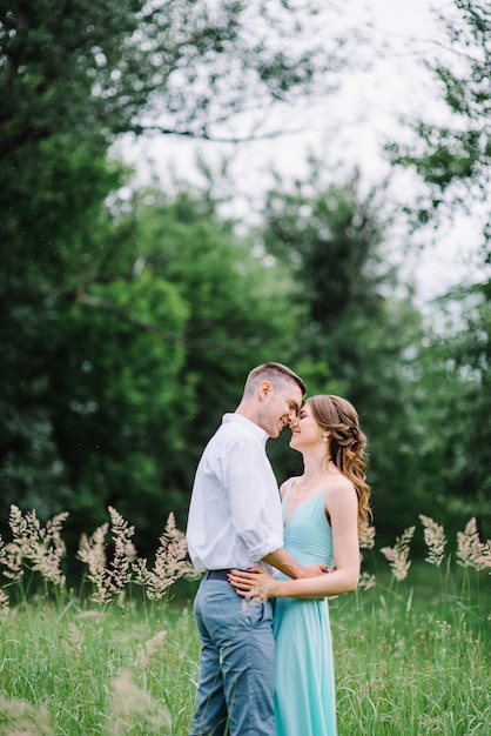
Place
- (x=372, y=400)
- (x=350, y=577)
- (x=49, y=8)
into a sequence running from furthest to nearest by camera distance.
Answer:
1. (x=372, y=400)
2. (x=49, y=8)
3. (x=350, y=577)

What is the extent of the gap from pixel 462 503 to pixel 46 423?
777 cm

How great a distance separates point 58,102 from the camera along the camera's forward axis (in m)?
9.60

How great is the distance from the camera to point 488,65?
6.20 meters

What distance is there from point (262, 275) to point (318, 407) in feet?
70.5

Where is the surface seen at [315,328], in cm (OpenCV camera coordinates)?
(205, -115, 2519)

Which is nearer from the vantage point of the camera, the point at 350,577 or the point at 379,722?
the point at 350,577

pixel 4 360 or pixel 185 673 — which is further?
pixel 4 360

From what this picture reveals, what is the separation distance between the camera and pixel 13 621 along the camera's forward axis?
530cm

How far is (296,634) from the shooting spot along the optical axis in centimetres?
348

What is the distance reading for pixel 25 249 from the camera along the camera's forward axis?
1620 centimetres

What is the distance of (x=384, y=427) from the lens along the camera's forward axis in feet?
79.2

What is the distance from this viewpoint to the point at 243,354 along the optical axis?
21.4 m

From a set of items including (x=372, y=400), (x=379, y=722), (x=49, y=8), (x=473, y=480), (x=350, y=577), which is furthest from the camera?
(x=372, y=400)

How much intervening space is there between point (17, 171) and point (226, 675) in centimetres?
1096

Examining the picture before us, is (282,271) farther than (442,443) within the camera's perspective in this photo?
Yes

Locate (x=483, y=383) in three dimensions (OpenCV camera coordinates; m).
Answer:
(3.28, 0.22, 11.87)

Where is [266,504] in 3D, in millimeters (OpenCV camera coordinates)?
(78, 521, 3277)

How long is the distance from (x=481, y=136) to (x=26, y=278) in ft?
34.6

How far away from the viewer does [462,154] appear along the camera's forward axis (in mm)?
7125

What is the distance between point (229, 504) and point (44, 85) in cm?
771

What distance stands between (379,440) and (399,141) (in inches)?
652

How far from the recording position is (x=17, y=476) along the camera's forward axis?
1488cm
